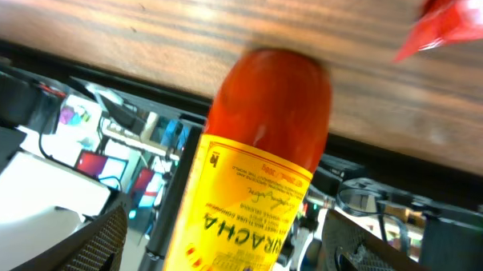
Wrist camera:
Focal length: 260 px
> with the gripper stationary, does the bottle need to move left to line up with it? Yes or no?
yes
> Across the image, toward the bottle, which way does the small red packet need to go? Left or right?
left
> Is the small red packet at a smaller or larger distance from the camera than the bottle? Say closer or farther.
closer
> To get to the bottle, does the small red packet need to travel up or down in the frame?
down
